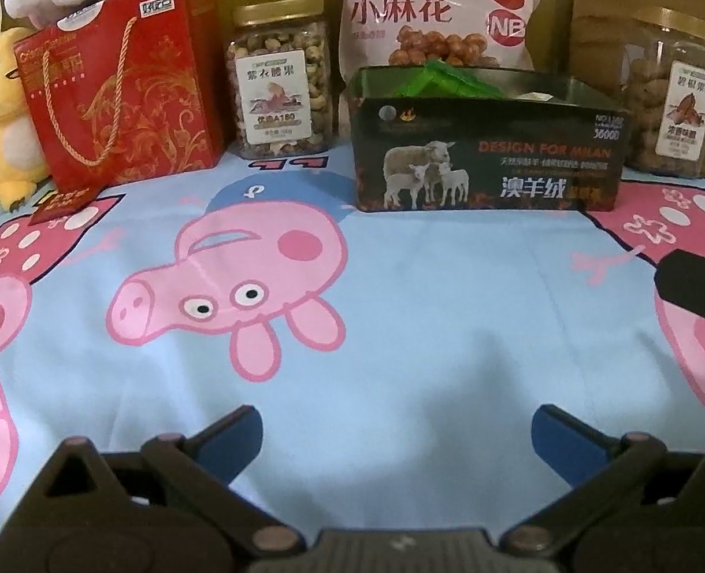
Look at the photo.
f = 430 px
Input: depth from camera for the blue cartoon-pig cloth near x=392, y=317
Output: 8.7 inches
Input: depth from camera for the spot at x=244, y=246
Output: 11.1 inches
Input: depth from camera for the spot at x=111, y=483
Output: 2.7 inches
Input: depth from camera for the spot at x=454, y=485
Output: 5.9 inches
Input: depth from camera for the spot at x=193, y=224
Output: 12.2 inches
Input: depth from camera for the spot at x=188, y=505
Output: 2.7 inches
